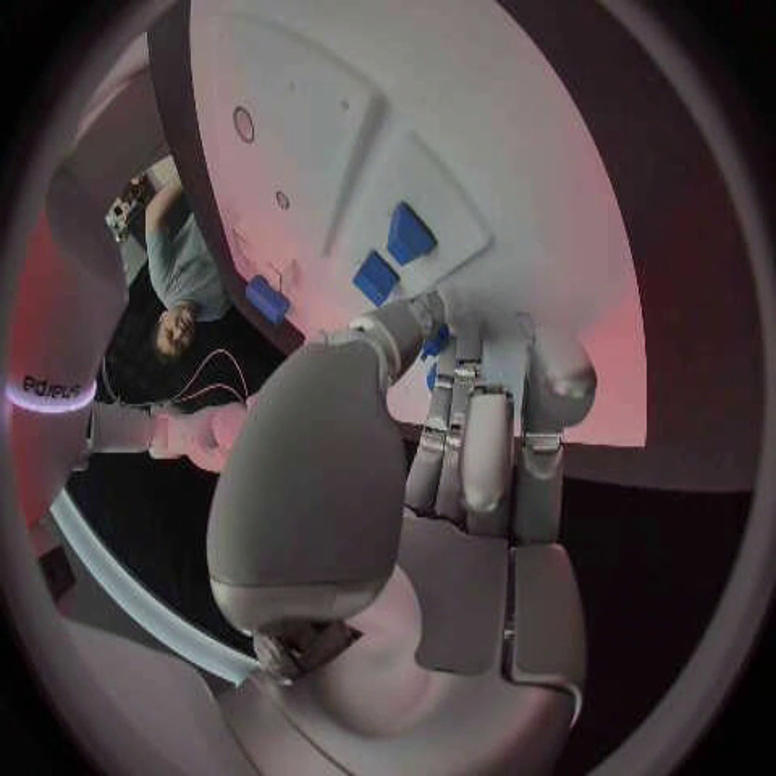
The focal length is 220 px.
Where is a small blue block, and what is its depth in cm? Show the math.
Pixel: (411, 238)
Opposite edges: (393, 216), (419, 255)
Span in pixels = sqrt((419 - 393)^2 + (255 - 216)^2) = 47 px
True span ≈ 1.8 cm
Depth = focal length * true span / span in pixels = 220 * 1.8 / 47 = 8.4 cm
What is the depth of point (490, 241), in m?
0.086
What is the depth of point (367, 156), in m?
0.082
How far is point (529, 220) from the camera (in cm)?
6.8
